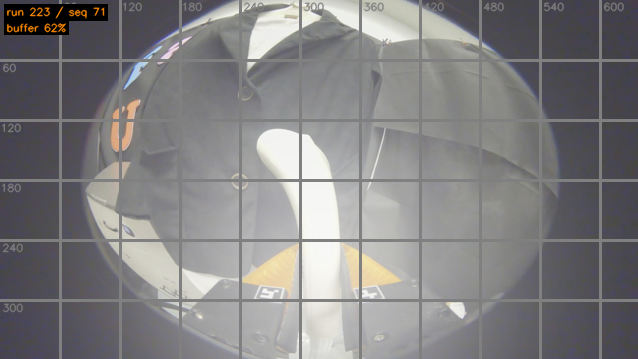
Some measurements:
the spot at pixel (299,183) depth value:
4.9 in
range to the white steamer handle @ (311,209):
4.7 in
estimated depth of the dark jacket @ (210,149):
6.1 in
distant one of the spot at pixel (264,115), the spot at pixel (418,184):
the spot at pixel (418,184)
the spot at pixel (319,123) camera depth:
8.2 in
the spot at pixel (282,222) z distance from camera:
8.8 in
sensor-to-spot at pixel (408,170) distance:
27.1 in
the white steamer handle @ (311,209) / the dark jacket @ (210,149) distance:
5.8 in
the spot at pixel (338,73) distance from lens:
7.6 in
